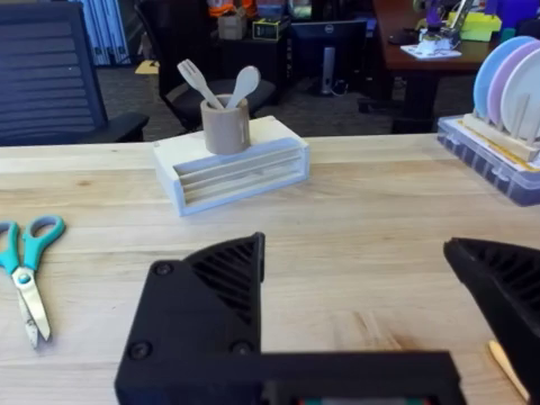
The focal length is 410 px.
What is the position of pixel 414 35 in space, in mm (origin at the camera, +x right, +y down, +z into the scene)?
(500, -578, 1430)

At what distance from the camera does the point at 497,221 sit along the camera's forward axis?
0.452 meters

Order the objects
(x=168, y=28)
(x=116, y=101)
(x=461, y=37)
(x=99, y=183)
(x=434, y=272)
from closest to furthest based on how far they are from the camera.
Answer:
(x=434, y=272), (x=99, y=183), (x=461, y=37), (x=168, y=28), (x=116, y=101)

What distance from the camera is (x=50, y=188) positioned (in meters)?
0.520

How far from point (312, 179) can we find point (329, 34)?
261.7 centimetres

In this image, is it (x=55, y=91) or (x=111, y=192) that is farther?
(x=55, y=91)

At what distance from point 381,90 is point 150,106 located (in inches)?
59.41

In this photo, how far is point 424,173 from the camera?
52.8cm

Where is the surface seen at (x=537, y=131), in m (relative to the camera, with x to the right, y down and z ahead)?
(0.331, -0.089, 0.513)

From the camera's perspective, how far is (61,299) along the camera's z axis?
37.5cm

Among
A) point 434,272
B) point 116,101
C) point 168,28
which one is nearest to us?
point 434,272

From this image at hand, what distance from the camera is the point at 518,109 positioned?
515 millimetres

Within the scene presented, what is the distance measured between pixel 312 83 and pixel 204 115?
2.710 metres

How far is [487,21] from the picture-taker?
1432mm

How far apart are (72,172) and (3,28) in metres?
0.770

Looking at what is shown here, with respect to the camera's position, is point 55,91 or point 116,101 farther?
point 116,101

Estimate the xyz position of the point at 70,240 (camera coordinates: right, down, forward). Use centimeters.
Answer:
(-21.6, 4.1, 44.1)

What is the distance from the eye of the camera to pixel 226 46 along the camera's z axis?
2.687 meters

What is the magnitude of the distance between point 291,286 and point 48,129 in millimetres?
1083

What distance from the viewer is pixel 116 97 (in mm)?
2859

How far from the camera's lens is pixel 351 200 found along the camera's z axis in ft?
1.594

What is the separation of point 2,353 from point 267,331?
216 millimetres

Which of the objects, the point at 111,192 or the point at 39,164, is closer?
the point at 111,192
